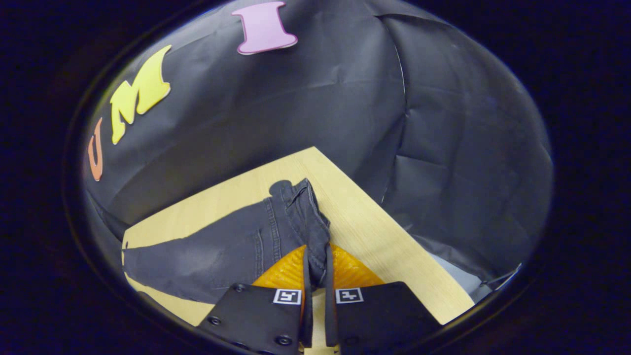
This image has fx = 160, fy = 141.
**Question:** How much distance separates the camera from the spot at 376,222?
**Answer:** 20.9 cm

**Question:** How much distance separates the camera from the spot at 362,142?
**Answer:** 53.5 cm

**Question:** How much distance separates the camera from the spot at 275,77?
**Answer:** 33.4 cm

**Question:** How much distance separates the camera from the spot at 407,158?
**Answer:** 64.1 cm

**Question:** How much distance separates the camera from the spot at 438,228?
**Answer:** 66.6 cm

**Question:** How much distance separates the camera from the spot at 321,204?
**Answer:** 26.6 cm

